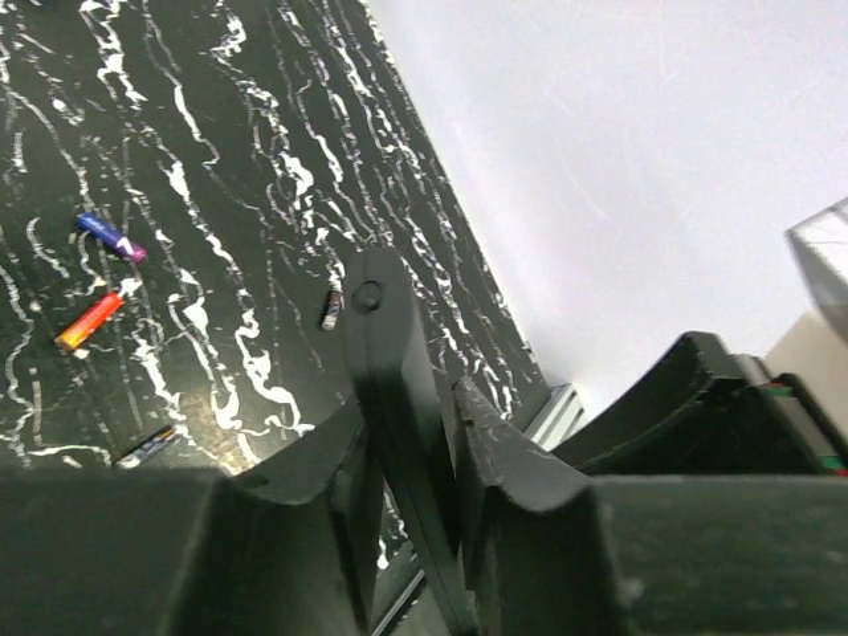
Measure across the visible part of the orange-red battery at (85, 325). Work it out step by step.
True span ≈ 4.4 cm
Endpoints: (62, 347), (118, 297)
Span in pixels = √((118 − 62)² + (347 − 297)²) = 75 px
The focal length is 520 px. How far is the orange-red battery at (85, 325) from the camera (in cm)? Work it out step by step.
Depth = focal length × true span ÷ span in pixels = 520 × 4.4 ÷ 75 = 30.5 cm
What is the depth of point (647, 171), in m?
0.638
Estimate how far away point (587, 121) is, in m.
0.654
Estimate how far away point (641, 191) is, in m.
0.648
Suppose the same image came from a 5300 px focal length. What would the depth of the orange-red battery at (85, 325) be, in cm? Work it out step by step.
Depth = focal length × true span ÷ span in pixels = 5300 × 4.4 ÷ 75 = 310.9 cm
